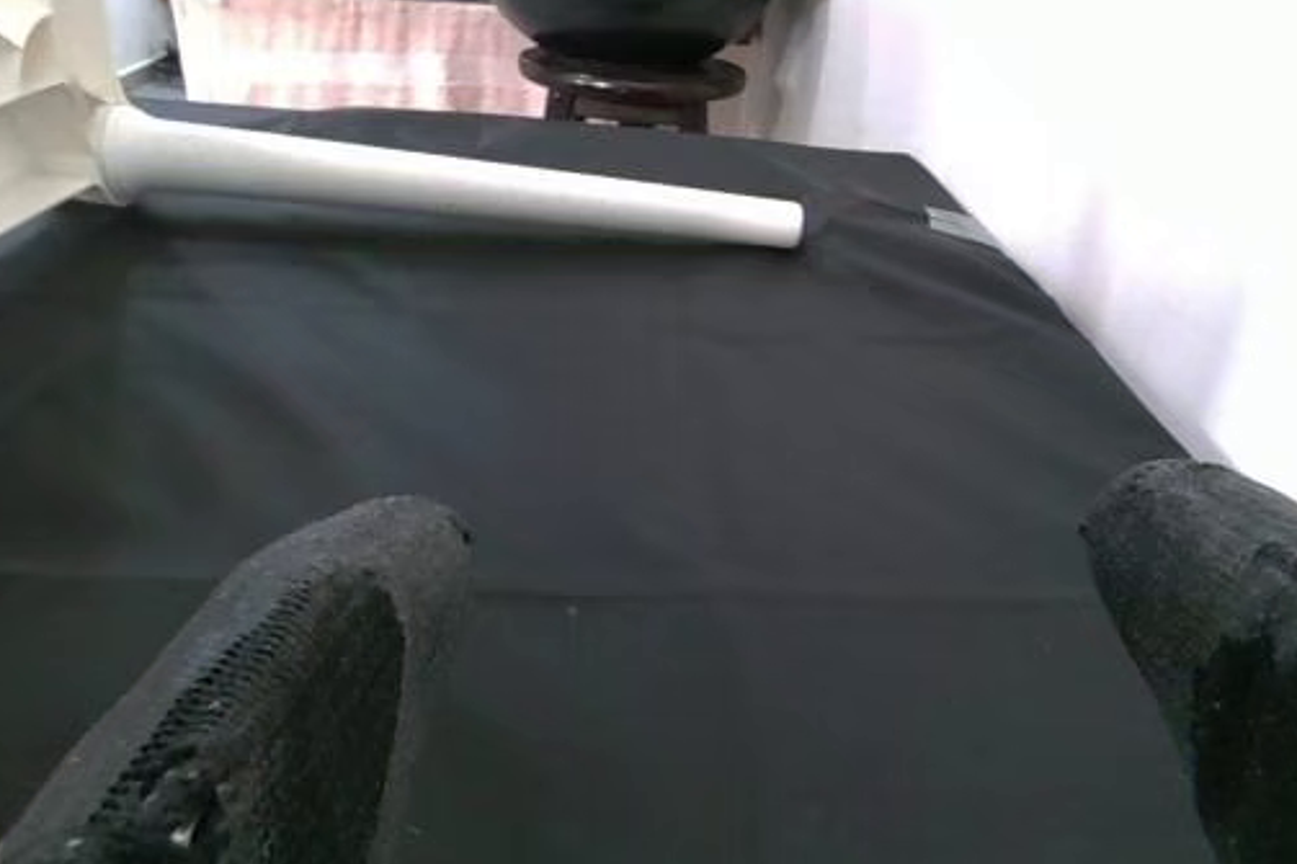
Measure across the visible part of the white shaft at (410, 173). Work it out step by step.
Actual span ≈ 43.9 cm
Opposite edges: (99, 151), (793, 201)
Span in the image = √((793 - 99)² + (201 - 151)²) = 696 px
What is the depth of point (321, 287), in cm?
53.7
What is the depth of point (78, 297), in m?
0.492
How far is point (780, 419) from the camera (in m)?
0.468
